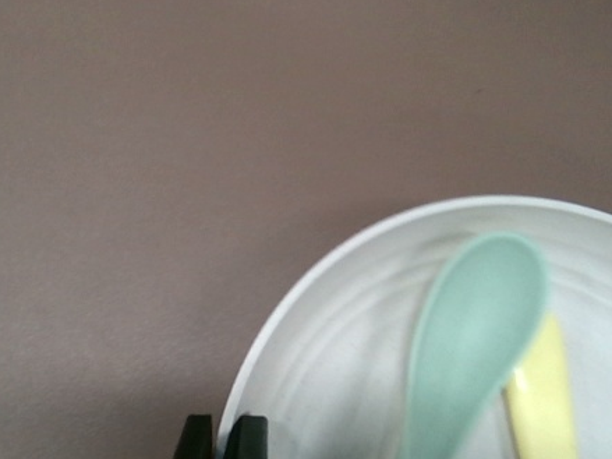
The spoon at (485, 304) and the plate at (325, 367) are 0.062 metres apart.
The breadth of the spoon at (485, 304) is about 0.034 metres.
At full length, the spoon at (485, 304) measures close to 0.090 metres.
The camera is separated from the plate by 0.186 metres.
